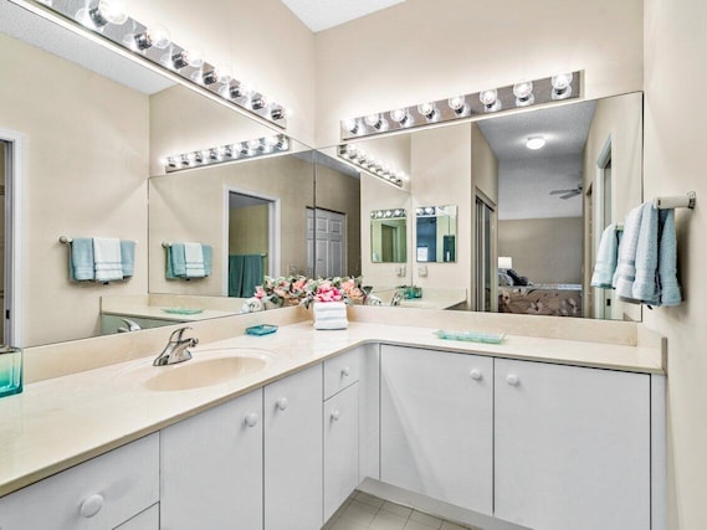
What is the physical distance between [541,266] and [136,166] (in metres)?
1.87

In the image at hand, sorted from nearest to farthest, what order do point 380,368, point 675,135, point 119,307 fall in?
point 675,135, point 119,307, point 380,368

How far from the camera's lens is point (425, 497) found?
1.88m

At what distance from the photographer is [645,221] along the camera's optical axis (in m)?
1.21

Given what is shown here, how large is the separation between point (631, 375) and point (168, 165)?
1952mm

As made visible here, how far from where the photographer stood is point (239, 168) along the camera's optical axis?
2.05 m

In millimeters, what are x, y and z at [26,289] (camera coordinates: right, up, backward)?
(-977, -74, -1158)

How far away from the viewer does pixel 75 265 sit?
1.28 metres

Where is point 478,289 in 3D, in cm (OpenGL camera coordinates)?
(66, -13, -206)

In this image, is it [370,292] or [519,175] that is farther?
[370,292]

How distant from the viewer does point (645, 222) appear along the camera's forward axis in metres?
1.21

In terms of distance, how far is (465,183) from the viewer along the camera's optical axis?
2.11 meters

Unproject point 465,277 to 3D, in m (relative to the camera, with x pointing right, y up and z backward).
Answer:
(0.60, -0.07, -2.10)

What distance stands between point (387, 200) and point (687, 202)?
148cm

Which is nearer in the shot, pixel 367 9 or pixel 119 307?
pixel 119 307

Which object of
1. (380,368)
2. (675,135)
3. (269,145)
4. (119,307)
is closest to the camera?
(675,135)

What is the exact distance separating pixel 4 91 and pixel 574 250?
88.1 inches

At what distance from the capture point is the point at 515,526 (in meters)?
1.68

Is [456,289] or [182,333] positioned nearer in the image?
[182,333]

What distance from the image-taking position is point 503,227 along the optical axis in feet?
6.69

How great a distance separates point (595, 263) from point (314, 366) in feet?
4.26

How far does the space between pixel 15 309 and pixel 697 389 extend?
6.11 ft

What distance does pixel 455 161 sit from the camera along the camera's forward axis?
2.13 meters
